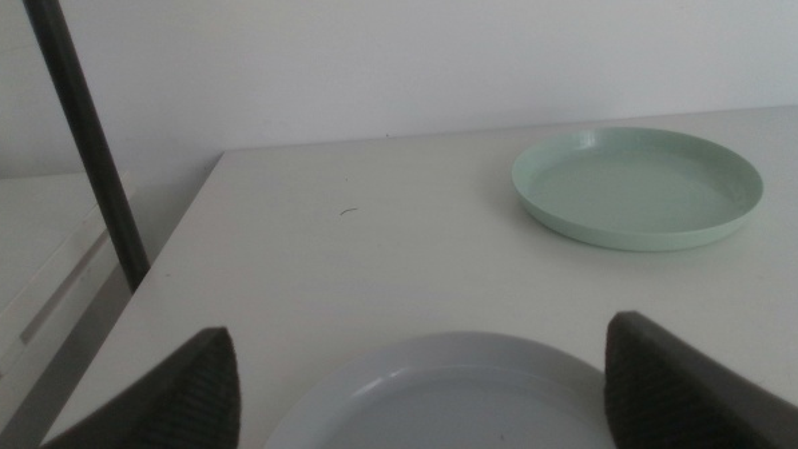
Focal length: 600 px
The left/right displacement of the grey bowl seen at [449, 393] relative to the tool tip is 0.02 m to the right.
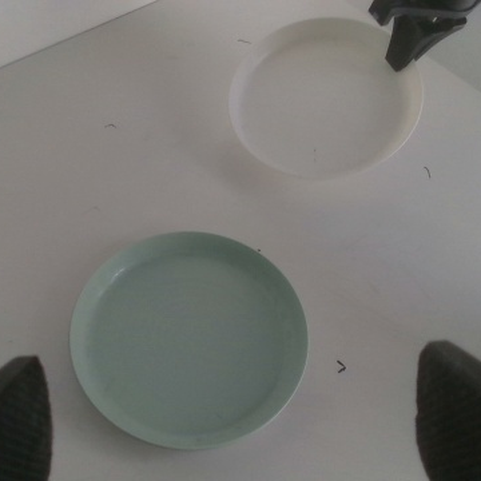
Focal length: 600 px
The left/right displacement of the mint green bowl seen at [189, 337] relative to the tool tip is 0.03 m to the left.
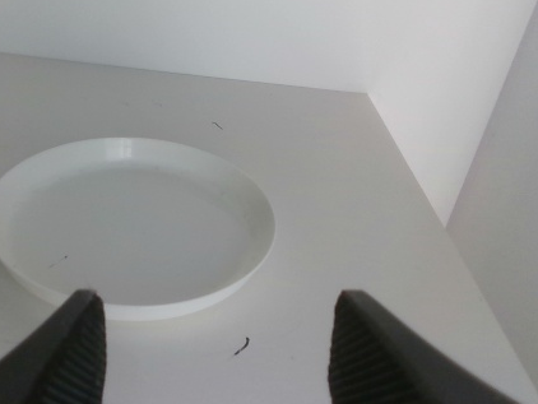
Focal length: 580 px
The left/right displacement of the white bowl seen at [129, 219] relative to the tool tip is 0.05 m to the left.
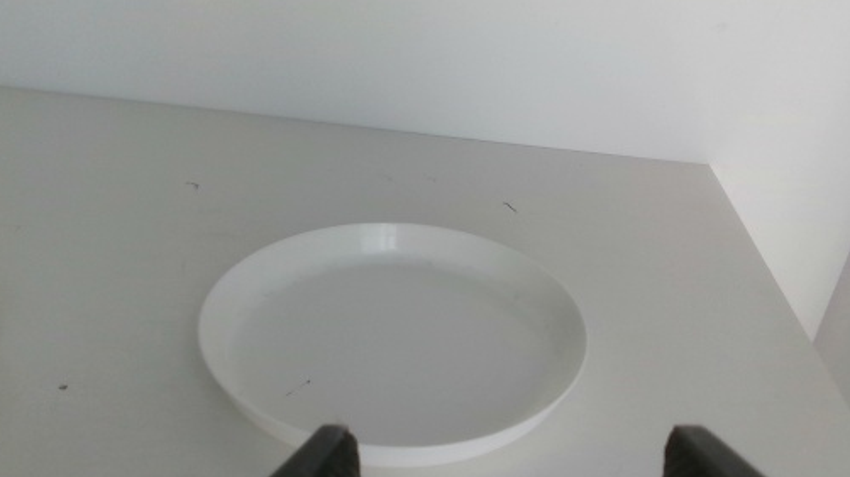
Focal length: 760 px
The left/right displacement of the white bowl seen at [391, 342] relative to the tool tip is 0.05 m to the left.
